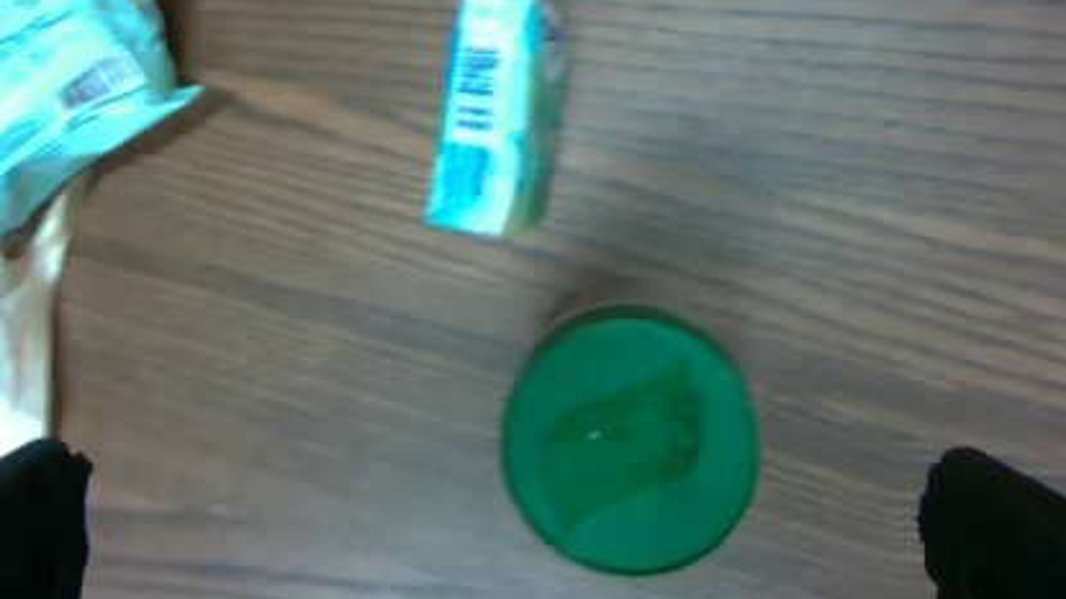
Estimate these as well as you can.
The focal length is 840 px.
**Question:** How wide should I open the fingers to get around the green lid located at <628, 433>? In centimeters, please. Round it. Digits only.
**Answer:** 6

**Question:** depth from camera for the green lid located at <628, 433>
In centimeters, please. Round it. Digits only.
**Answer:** 21

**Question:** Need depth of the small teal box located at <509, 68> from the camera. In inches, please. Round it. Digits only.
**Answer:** 10

